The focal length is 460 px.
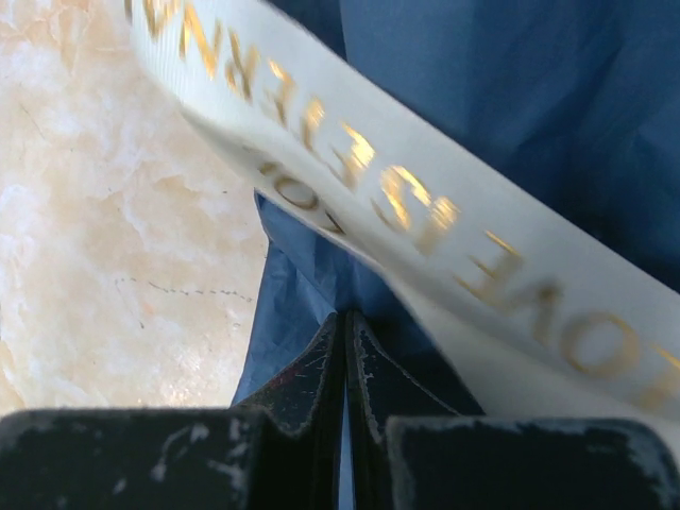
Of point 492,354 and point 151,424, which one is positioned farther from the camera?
point 492,354

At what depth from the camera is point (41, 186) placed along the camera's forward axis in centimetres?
20.5

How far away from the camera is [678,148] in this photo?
0.350 ft

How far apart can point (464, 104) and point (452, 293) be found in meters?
0.052

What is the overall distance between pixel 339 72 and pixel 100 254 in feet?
0.423

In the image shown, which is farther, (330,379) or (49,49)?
(49,49)

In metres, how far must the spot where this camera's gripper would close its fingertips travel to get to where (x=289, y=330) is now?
0.023

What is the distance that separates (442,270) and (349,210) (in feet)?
0.106

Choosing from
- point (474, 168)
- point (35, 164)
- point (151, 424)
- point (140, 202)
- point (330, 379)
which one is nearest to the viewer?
point (151, 424)

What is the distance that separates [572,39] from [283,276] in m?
0.109

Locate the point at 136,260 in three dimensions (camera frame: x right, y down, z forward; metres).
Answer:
(-0.082, 0.002, 0.189)

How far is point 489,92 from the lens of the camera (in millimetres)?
119

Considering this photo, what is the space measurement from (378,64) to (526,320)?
8.3cm

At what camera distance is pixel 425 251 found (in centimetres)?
12.9

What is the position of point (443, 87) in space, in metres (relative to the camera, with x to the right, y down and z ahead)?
(0.028, -0.045, 0.123)

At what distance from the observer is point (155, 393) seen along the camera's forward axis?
0.196 m

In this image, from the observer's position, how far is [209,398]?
18.4 cm

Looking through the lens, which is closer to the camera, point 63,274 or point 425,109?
point 425,109

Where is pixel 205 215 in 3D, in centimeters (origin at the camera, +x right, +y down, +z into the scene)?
(-4.9, -1.5, 17.1)

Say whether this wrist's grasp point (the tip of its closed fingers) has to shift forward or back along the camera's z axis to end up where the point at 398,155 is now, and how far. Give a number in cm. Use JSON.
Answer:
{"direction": "back", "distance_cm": 1.9}

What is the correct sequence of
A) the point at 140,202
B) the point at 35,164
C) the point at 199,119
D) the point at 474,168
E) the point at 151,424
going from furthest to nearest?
the point at 35,164 → the point at 140,202 → the point at 199,119 → the point at 474,168 → the point at 151,424

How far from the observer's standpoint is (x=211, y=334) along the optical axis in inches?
7.02

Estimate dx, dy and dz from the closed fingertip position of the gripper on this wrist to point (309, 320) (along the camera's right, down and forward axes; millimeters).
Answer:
(-13, 1, 8)

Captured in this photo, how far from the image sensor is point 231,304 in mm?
172

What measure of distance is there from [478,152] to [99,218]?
0.506 feet

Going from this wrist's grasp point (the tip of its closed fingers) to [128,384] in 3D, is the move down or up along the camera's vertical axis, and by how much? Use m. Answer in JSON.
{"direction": "down", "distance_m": 0.035}

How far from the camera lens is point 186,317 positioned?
182mm
